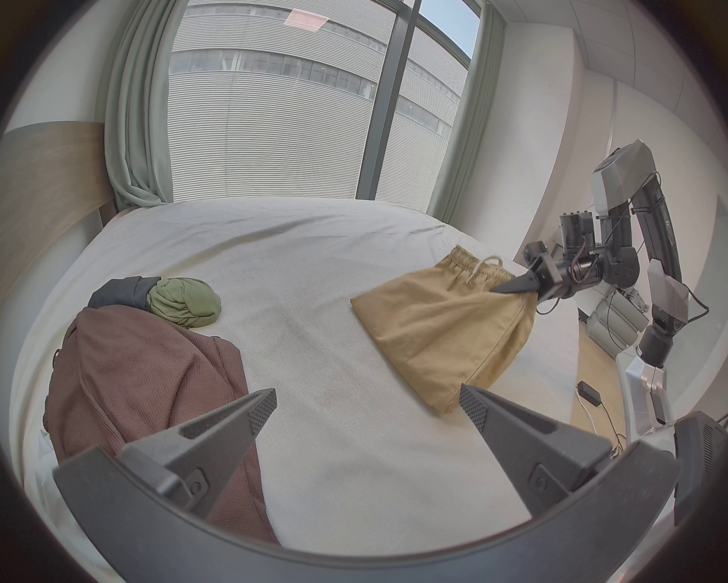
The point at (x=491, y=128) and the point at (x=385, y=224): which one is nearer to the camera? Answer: The point at (x=385, y=224).
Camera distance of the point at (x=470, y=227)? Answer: ~1829 millimeters.
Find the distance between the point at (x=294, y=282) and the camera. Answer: ~386 millimeters.
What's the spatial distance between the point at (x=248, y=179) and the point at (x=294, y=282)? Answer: ~1023 millimeters.
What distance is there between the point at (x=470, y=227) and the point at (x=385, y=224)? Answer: ~1436 millimeters.
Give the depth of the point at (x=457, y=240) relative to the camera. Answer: ~972 millimeters.
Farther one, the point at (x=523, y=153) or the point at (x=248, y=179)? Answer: The point at (x=523, y=153).
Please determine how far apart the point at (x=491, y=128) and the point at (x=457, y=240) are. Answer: ~1550 millimeters.
